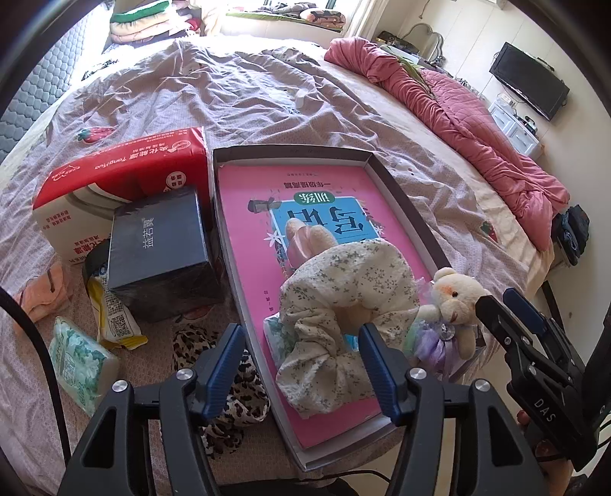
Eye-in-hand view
The surface at x=208, y=137 is how far from the camera? (Unit: meters) 0.285
camera to the surface at x=320, y=157 distance pls
(Unit: meters) 0.286
The surface at x=320, y=157 is how far from the surface at x=269, y=436? (Unit: meters) 0.312
quick q: the surface at x=271, y=276 farther from cam than the surface at x=269, y=436? yes
Between the surface at x=311, y=395 and the surface at x=489, y=355, which is further from where the shot was taken? surface at x=489, y=355
Camera-to-surface at x=275, y=70 range? (Unit: meters) 0.489
